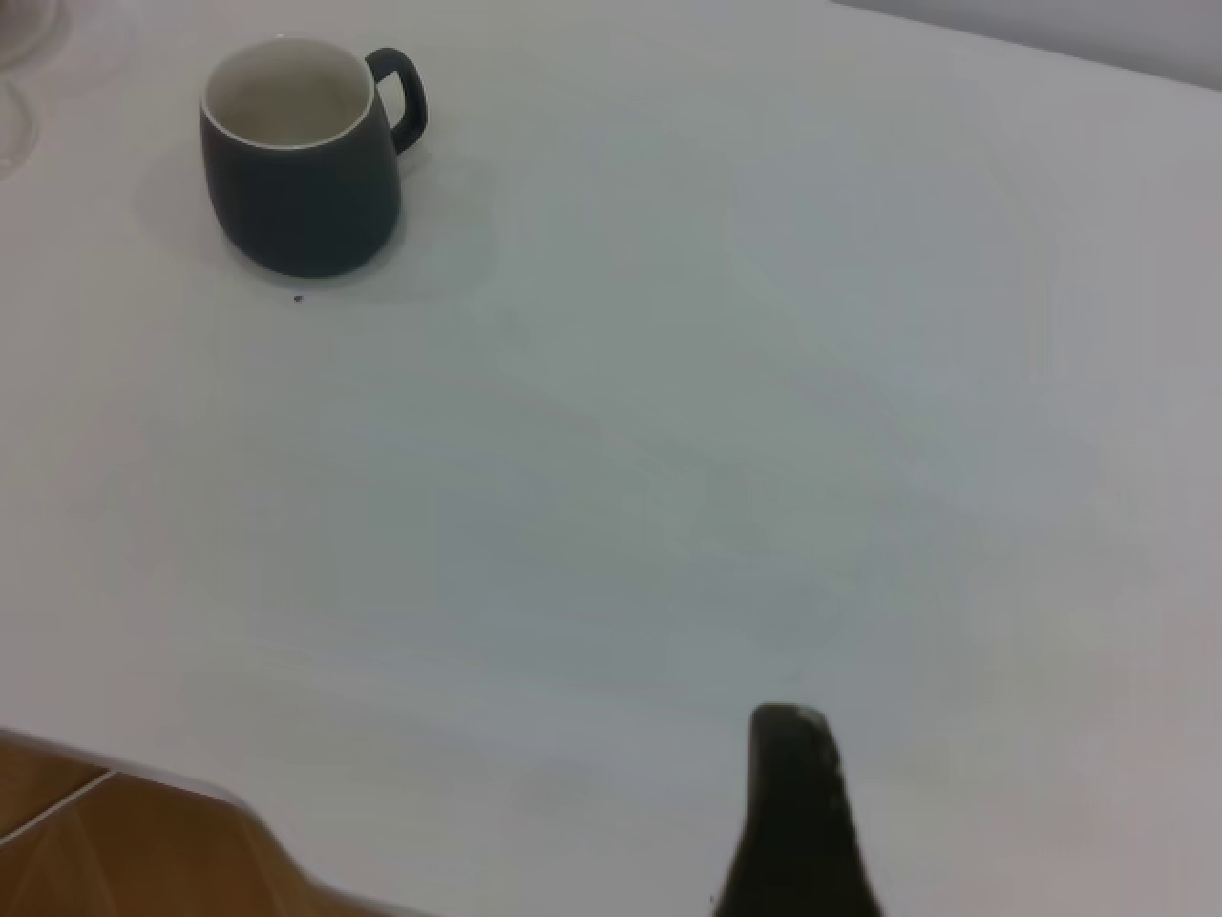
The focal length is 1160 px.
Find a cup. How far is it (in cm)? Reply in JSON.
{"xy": [302, 144], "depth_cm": 53.0}
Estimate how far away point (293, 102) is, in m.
0.580
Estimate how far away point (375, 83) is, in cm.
55.3
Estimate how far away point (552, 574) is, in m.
0.518
